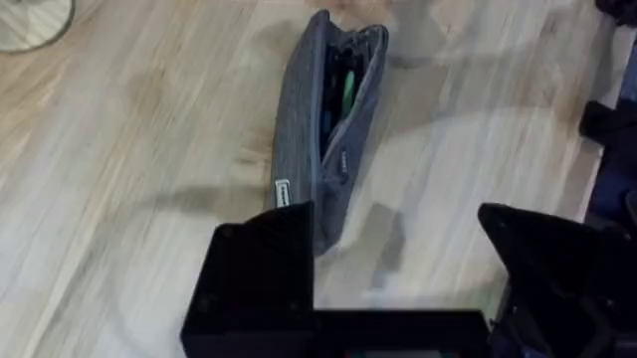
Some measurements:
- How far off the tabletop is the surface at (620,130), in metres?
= 0.032
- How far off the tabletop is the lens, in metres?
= 0.378
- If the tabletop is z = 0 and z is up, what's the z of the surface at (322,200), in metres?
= 0.075
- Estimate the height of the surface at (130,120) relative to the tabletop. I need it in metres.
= 0.000
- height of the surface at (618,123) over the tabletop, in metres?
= 0.033
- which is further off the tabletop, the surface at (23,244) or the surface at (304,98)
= surface at (304,98)
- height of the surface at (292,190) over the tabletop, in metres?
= 0.054
